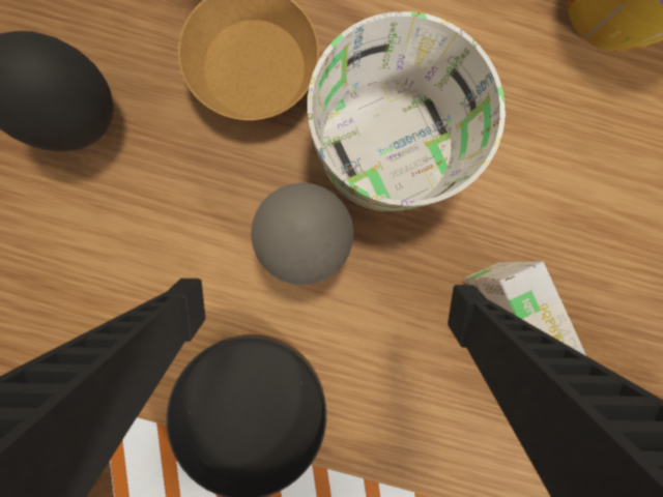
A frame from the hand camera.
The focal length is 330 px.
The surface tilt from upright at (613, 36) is 17°.
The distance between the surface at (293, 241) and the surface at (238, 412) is 14 cm.
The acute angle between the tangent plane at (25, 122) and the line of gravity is 38°.
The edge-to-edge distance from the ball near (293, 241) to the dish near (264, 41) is 5 cm.
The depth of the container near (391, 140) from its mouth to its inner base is 6 cm.
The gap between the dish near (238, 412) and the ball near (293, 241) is 4 cm.
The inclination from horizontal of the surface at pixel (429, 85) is 82°.
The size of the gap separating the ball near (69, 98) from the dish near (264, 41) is 5 cm.
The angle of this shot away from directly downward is 4°.
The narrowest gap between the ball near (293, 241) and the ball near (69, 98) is 12 cm.
